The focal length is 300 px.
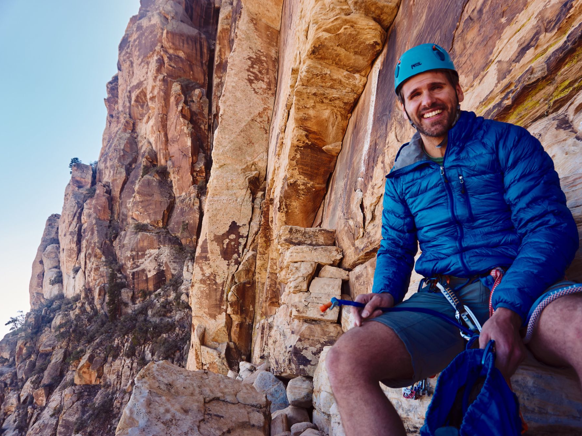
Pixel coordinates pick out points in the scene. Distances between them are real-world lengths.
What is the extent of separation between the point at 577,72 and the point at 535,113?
0.95 feet

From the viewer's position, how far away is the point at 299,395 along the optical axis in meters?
3.49

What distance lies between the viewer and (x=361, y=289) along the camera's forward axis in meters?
4.01

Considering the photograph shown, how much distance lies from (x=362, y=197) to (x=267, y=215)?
235 inches

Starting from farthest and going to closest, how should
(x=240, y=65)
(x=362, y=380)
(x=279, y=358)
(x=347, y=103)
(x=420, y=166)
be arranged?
(x=240, y=65) > (x=347, y=103) > (x=279, y=358) > (x=420, y=166) > (x=362, y=380)

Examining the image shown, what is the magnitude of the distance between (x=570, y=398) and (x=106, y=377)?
2252 cm

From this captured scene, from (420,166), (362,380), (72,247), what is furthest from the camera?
(72,247)

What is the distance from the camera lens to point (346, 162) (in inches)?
217

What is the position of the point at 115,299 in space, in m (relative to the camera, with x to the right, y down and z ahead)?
(-11.97, 5.57, 20.68)

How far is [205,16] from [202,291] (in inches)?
1008

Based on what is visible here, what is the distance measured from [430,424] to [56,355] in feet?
88.3

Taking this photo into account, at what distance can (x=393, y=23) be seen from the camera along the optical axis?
443 centimetres

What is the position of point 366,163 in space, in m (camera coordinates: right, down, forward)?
(1.05, -0.76, 4.24)

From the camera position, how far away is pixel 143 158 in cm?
2327

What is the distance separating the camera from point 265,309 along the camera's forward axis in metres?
8.54

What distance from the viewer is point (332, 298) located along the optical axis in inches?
51.3

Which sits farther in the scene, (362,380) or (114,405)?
(114,405)

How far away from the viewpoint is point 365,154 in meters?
4.40

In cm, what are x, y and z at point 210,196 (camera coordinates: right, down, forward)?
(-287, -78, 1086)

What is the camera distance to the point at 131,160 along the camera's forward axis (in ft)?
80.7

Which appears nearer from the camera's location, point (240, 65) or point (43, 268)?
point (240, 65)

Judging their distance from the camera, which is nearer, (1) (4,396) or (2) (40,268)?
(1) (4,396)

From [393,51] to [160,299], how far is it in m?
20.0
